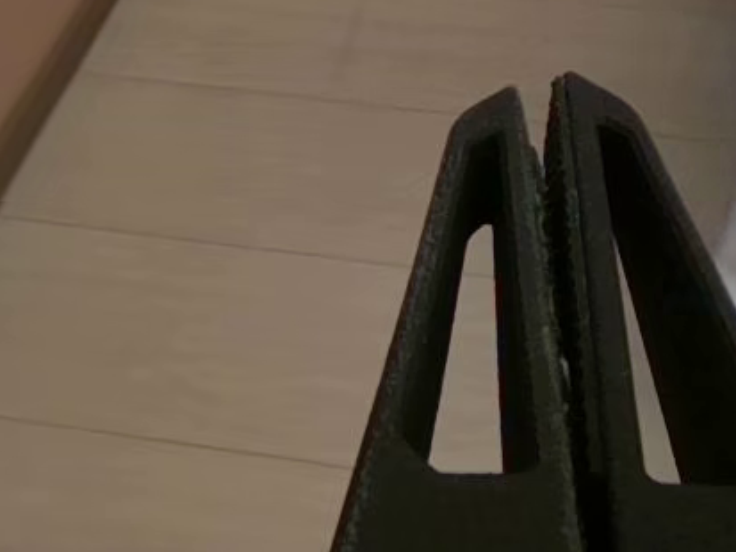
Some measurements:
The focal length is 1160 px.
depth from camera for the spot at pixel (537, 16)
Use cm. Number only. 122.7
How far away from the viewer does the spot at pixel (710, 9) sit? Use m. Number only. 1.222
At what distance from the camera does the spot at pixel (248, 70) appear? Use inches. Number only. 46.7
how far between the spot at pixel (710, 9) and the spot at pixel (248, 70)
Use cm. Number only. 49.2
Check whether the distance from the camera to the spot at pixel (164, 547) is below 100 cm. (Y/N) Y
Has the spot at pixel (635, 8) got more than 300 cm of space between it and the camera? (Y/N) N
